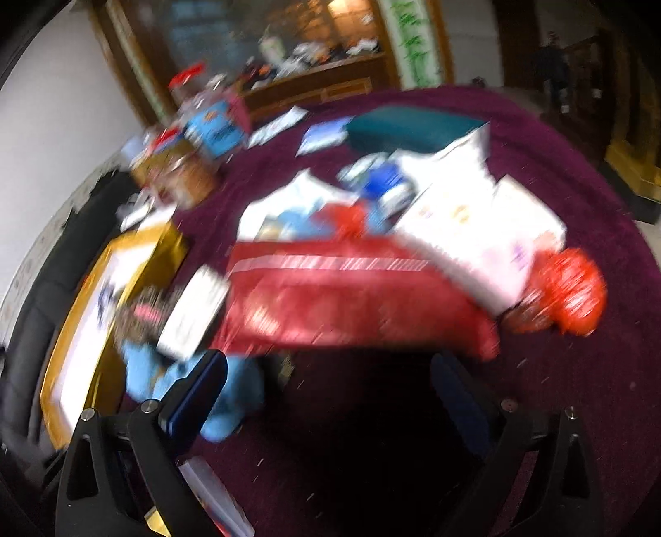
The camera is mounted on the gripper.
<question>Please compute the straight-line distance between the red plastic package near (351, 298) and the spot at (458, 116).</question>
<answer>Roughly 23.7 centimetres in a straight line.</answer>
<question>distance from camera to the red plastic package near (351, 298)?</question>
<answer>13.2 centimetres.</answer>
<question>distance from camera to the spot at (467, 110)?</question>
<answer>Depth: 33.4 centimetres.</answer>
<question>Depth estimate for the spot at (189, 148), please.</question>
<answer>Somewhere near 31.3 centimetres.</answer>
